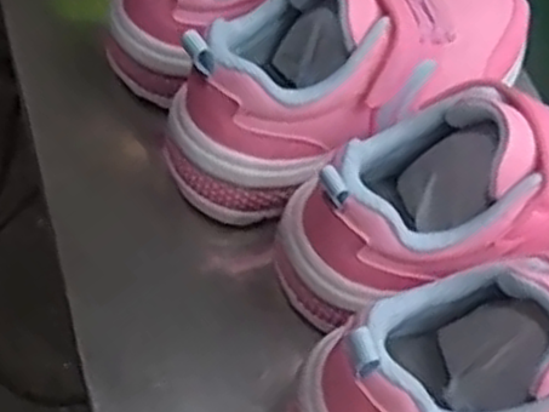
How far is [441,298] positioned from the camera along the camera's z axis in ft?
1.09

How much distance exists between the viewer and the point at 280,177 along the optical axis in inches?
15.77

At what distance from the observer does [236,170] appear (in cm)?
39.5

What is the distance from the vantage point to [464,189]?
35.8 centimetres

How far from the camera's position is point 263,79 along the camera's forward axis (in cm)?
36.4

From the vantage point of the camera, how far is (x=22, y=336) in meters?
1.10

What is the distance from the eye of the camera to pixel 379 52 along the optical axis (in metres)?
0.38

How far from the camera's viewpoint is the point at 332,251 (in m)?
0.36

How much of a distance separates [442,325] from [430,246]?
0.112 feet

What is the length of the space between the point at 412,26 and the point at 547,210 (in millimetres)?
101

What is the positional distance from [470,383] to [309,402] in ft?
0.20

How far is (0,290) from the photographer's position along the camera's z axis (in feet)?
3.71

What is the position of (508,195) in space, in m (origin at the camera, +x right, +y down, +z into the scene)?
(0.089, -0.004, 0.344)

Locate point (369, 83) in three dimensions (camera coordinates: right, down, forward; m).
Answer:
(0.040, -0.053, 0.383)

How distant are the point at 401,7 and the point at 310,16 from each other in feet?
0.13

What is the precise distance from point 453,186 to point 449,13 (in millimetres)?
104

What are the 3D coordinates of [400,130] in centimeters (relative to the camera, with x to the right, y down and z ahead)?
(5.2, -3.1, 37.0)

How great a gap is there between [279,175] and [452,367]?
11.3 centimetres
